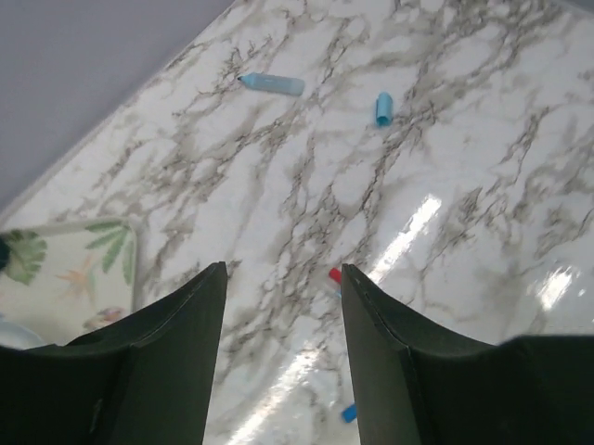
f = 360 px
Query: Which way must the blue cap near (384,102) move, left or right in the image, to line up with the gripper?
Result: left
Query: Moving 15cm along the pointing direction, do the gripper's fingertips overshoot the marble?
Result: no
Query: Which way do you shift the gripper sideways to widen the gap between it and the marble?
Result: left
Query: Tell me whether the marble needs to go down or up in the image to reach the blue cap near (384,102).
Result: up
